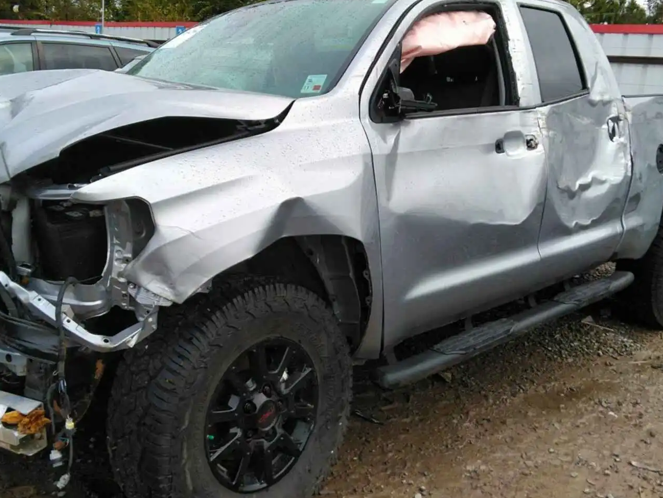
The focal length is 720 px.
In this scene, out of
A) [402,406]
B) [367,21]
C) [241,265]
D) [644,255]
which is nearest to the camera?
[241,265]

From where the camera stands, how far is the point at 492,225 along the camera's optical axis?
3.30 m

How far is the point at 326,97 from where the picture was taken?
2741 millimetres

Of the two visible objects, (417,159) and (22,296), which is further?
(417,159)

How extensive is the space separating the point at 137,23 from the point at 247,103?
16.8m

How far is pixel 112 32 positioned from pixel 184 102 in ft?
55.4

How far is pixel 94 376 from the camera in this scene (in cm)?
224

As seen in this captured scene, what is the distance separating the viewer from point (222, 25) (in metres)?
3.75

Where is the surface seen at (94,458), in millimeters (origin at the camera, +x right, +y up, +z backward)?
(-811, -717, -2454)

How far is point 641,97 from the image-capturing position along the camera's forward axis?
4.54 m

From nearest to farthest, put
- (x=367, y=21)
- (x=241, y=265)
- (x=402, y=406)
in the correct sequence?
(x=241, y=265) → (x=367, y=21) → (x=402, y=406)

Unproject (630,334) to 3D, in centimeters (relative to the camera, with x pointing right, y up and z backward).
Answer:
(206, -59, -506)

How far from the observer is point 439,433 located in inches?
139

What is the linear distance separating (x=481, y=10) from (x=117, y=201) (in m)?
2.22

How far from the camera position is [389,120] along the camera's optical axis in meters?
2.87

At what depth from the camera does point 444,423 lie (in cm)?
364

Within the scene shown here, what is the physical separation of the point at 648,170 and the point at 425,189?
2.11 m

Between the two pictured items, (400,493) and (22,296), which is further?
(400,493)

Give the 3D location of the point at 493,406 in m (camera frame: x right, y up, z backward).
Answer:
(0.85, -0.83, -3.86)

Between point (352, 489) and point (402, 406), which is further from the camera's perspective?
point (402, 406)

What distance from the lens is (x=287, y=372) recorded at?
2633mm

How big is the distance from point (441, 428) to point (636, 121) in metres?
2.21

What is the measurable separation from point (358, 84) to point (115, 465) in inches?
64.7
